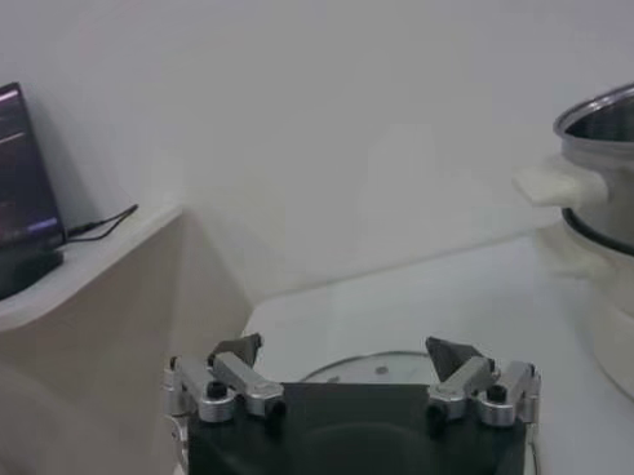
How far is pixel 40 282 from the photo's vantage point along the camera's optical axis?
475mm

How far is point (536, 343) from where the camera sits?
431 millimetres

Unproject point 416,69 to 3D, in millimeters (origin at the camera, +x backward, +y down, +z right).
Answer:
(-596, -238, 141)

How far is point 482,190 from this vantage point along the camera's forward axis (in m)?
0.640

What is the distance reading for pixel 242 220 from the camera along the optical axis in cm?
70.4

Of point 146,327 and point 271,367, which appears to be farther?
point 146,327

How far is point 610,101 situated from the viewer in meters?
0.384

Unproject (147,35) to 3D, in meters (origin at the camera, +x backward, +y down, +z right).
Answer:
(-0.627, -0.296, -0.248)

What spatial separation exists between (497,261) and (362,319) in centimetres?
21.4

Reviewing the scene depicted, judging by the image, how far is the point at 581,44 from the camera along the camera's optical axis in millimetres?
560

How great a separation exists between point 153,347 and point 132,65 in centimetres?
49.8

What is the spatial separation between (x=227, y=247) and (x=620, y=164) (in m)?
0.582

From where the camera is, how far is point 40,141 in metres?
0.700

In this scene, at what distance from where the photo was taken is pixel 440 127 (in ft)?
2.027

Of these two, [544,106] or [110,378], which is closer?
[544,106]

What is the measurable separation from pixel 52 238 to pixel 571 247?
2.310ft

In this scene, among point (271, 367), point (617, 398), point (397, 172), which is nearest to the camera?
point (617, 398)

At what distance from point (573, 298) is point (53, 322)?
86.9 centimetres

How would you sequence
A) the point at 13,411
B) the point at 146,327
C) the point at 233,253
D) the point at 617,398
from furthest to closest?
the point at 13,411
the point at 146,327
the point at 233,253
the point at 617,398

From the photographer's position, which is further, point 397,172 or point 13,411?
point 13,411

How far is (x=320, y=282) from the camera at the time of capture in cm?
72.4

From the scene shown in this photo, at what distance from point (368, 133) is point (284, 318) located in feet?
1.014

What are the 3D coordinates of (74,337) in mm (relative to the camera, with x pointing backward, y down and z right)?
(-823, 192, -467)
